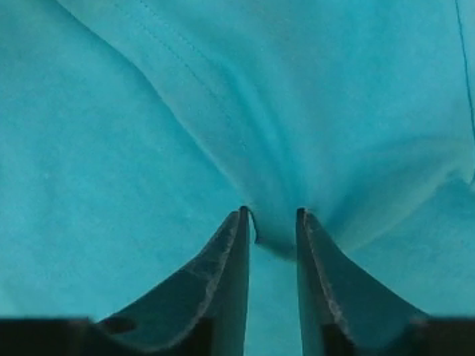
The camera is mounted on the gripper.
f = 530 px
lateral move to align with the teal cloth at pixel <416, 38> (meters): 0.050 to the right
remaining end effector advance to the teal cloth at pixel <416, 38> (meters): 0.065
